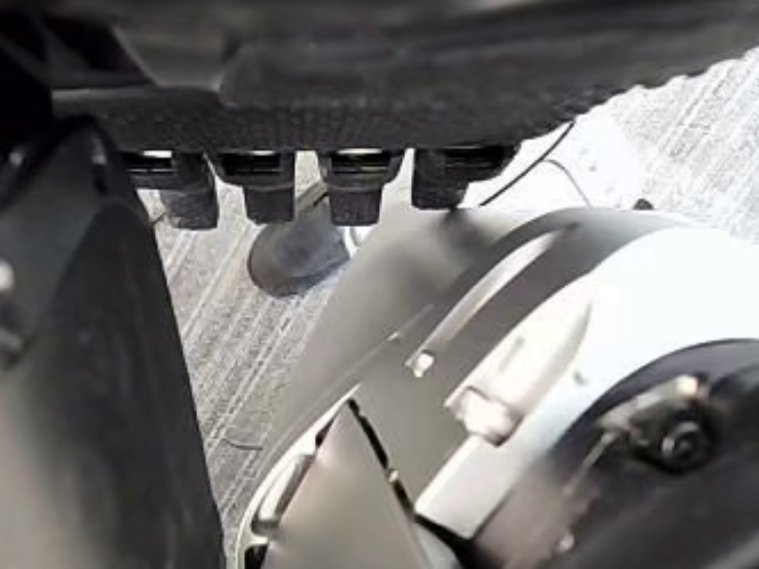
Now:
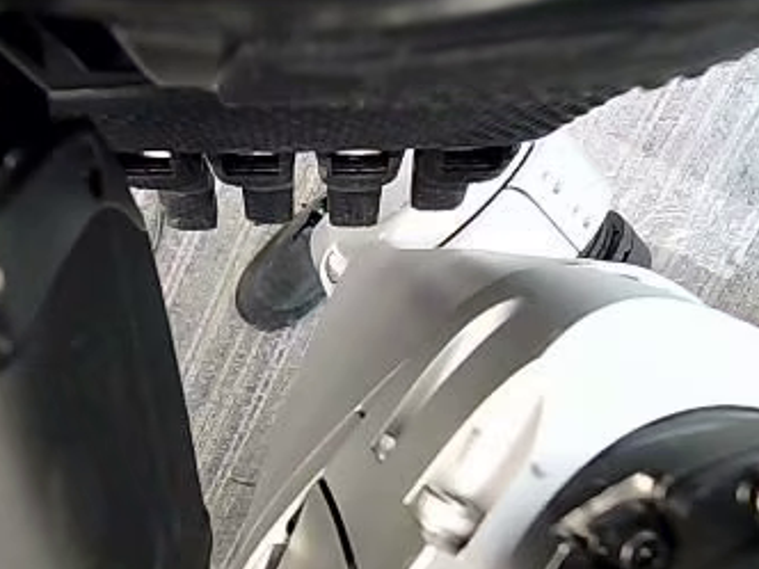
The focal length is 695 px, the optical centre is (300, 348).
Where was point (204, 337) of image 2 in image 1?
[212, 296]
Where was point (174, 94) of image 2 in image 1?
on the gripper
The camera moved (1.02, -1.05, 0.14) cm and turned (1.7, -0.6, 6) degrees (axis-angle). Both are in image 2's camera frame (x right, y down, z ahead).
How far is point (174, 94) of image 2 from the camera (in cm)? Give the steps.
Same point in image 1: it moves with the camera, so can't triangulate
Depth ≈ 7.0 cm
